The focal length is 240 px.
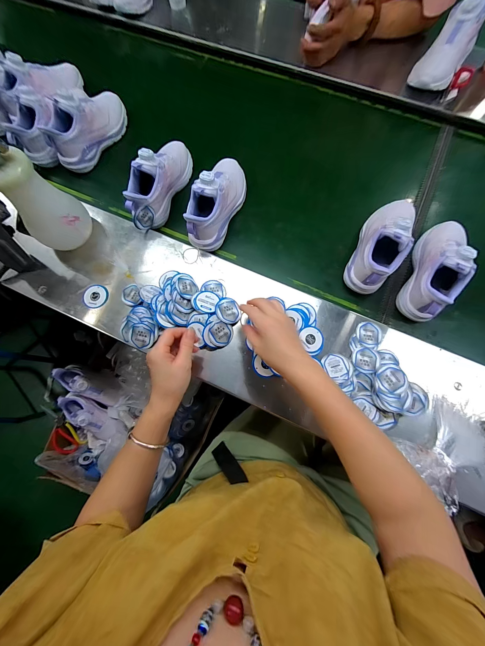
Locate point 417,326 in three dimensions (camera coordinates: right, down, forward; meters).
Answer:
(0.351, 0.007, 0.484)

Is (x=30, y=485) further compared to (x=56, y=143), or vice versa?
(x=30, y=485)

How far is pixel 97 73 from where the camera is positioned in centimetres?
79.1

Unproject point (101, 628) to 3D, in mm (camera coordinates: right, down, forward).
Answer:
(-99, 215, 169)

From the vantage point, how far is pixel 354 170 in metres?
0.579

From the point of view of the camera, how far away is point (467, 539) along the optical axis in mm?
956

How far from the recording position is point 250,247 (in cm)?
52.7

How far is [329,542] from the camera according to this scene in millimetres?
245

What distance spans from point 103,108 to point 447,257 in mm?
791

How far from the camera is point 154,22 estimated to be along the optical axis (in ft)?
2.254

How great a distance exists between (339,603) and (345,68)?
1.043m

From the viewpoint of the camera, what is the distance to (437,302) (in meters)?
0.402

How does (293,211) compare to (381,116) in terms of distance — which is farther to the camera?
(381,116)

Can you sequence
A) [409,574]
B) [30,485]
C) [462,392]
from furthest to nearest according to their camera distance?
1. [30,485]
2. [462,392]
3. [409,574]

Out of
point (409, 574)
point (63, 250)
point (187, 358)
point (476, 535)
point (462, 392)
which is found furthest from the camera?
point (476, 535)

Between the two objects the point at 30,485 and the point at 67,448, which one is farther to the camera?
the point at 30,485

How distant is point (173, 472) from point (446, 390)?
27.89 inches

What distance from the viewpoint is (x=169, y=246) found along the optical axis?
1.664ft

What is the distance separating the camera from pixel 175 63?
2.112ft

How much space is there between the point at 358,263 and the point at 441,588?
43.0 cm

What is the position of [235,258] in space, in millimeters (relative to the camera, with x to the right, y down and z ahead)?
(-15, -138, 521)

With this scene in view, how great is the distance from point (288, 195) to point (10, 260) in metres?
0.577

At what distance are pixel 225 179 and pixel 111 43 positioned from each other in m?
0.696
